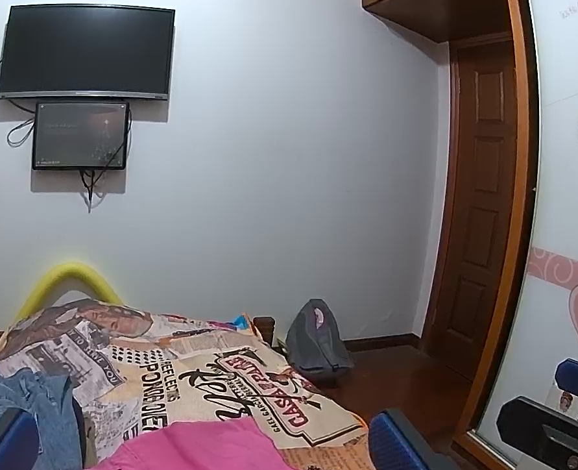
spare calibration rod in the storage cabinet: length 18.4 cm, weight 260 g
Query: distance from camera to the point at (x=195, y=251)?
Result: 1.779 m
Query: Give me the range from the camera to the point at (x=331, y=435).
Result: 0.632 m
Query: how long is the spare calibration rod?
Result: 18.4 cm
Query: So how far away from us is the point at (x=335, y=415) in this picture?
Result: 0.689 m
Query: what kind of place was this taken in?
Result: It's an indoor room that looks like a bedroom, with plain pale walls.
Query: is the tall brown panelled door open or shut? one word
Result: Shut
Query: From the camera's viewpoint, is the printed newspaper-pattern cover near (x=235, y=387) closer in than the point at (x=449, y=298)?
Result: yep
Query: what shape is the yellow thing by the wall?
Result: It's a curved arch.
